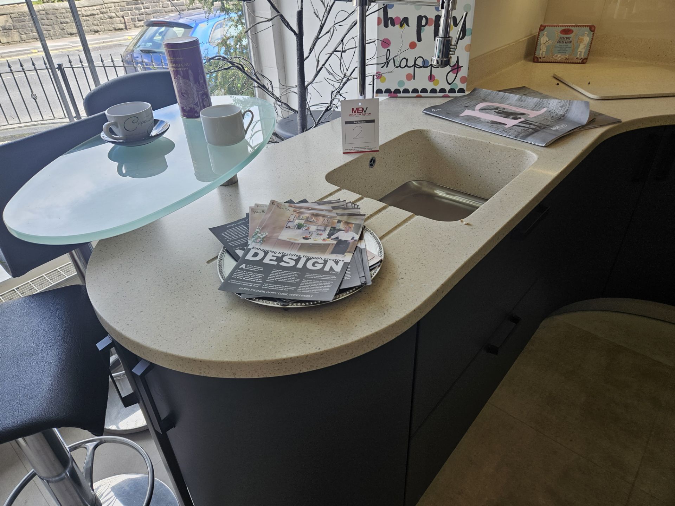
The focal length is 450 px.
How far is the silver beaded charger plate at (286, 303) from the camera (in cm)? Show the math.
Opposite edges: (219, 279), (384, 256)
Real span: about 28.7 cm
Span in the image = sqrt((384 - 219)^2 + (279 - 256)^2) = 167 px
Distance = focal length * real span / span in the image = 450 * 28.7 / 167 = 77.3 cm
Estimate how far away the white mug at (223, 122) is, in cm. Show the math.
Opposite edges: (200, 116), (253, 116)
Real span: about 13.0 cm
Span in the image = 253 - 200 = 53 px
Distance = focal length * real span / span in the image = 450 * 13.0 / 53 = 110.4 cm
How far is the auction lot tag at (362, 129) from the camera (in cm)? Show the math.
Opposite edges: (359, 99), (359, 152)
Real span: about 14.1 cm
Span in the image = 152 - 99 = 53 px
Distance = focal length * real span / span in the image = 450 * 14.1 / 53 = 119.7 cm
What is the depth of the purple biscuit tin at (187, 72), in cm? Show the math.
Opposite edges: (180, 37), (198, 118)
Real span: about 21.3 cm
Span in the image = sqrt((198 - 180)^2 + (118 - 37)^2) = 83 px
Distance = focal length * real span / span in the image = 450 * 21.3 / 83 = 115.5 cm
